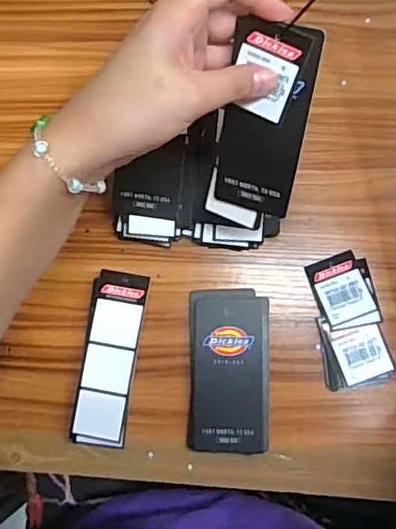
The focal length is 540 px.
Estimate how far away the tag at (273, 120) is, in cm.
31.4
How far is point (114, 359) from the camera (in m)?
0.387
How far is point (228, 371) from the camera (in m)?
0.385
